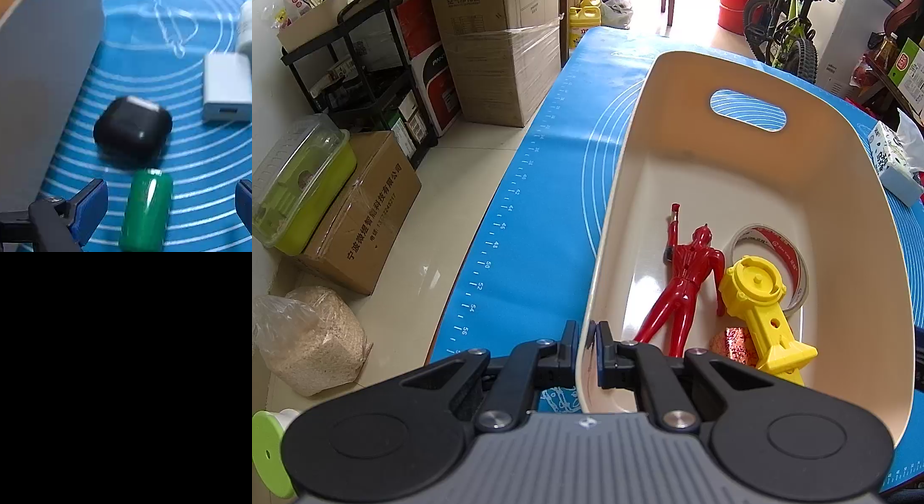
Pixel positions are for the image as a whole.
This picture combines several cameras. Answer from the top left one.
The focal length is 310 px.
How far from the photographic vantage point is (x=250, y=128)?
0.22 metres

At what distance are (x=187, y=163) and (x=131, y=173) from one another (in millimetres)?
39

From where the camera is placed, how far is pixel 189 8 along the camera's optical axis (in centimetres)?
30.2

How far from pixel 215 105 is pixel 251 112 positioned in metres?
0.03

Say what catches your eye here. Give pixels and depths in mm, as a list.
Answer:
- green cylinder (146, 214): 182 mm
- black case (134, 127): 211 mm
- white charger (228, 89): 214 mm
- bin (8, 79): 151 mm

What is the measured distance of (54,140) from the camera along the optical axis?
0.740 ft

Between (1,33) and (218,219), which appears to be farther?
(218,219)

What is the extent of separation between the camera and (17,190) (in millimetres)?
182

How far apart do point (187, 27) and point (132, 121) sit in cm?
12.8

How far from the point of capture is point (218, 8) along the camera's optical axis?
0.973 feet

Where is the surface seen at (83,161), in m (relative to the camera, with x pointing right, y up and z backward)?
(-0.032, -0.026, -0.231)

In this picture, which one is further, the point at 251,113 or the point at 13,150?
the point at 251,113

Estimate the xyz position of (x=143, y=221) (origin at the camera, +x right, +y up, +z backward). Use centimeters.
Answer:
(0.9, -5.6, -18.0)

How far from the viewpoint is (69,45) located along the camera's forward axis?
0.22 m

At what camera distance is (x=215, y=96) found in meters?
0.21

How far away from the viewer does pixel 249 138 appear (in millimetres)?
217

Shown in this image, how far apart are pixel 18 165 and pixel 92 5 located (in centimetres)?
13.8

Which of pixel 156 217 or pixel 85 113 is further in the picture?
pixel 85 113
